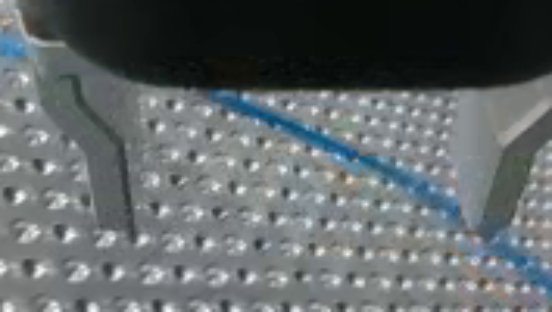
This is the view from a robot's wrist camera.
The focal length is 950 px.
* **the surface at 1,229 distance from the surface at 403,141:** 0.247 metres
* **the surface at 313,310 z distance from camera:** 0.352 metres
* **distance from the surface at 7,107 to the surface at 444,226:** 0.217 metres
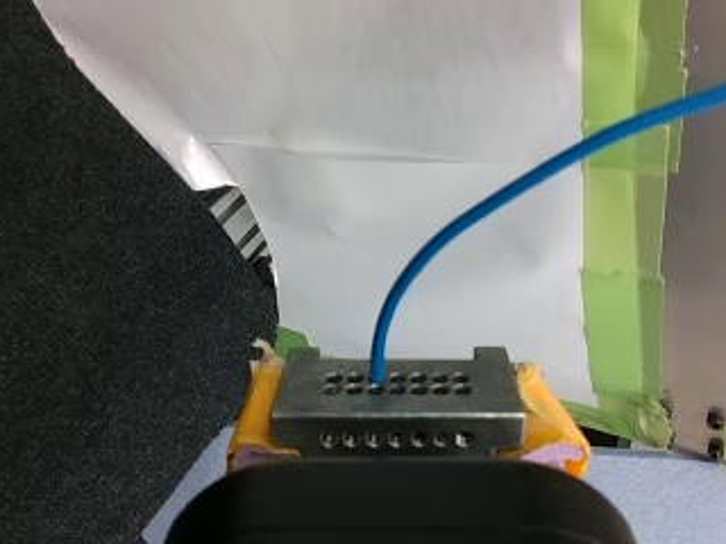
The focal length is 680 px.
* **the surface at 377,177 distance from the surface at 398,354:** 0.160 metres
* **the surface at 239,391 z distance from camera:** 0.551 metres
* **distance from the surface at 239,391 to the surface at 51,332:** 0.160 metres
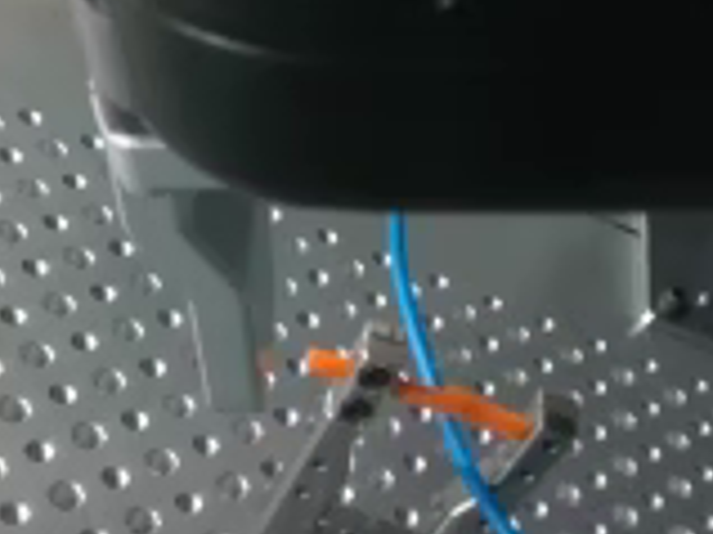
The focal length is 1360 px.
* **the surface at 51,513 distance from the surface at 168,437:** 0.041 metres
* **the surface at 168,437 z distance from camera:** 0.365 metres
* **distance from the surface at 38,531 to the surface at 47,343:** 0.059 metres
